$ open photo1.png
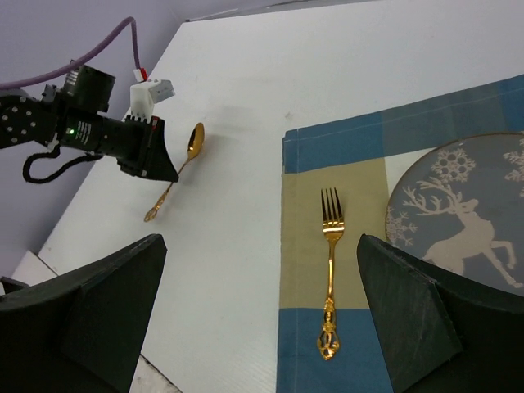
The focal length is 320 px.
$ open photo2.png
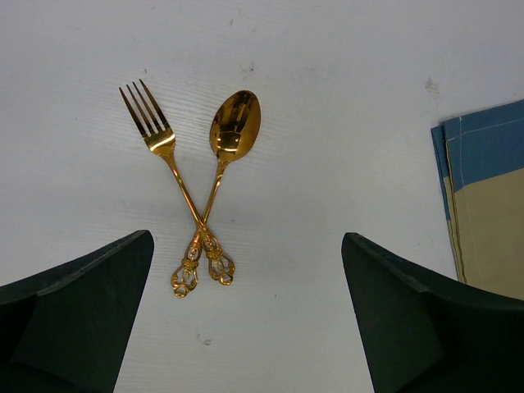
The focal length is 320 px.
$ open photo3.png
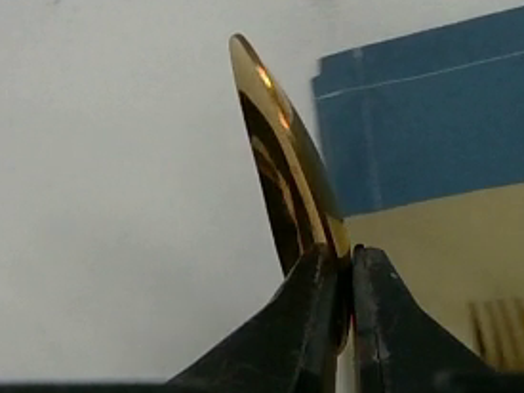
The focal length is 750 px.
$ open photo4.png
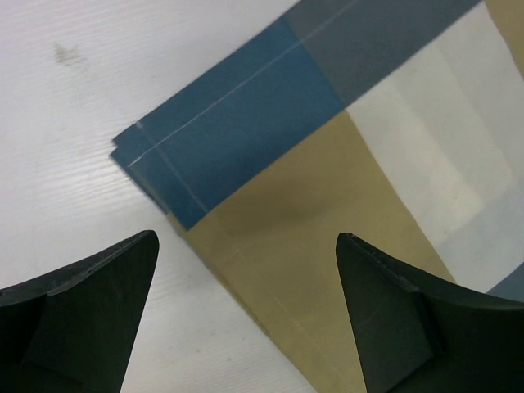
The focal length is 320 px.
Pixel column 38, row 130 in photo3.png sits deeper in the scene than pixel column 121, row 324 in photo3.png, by 6 centimeters.
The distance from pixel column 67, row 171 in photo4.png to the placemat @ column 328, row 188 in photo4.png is 18 centimeters.
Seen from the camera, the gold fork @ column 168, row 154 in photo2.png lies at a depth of 29 centimeters.
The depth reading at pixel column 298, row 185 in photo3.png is 14 centimeters.
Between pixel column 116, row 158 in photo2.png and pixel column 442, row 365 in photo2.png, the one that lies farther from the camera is pixel column 116, row 158 in photo2.png.
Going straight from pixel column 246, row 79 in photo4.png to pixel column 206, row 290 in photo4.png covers 15 centimeters.
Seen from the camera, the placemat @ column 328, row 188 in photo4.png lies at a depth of 24 centimeters.
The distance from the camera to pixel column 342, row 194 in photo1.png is 43 centimeters.
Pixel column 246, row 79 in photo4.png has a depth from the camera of 22 centimeters.
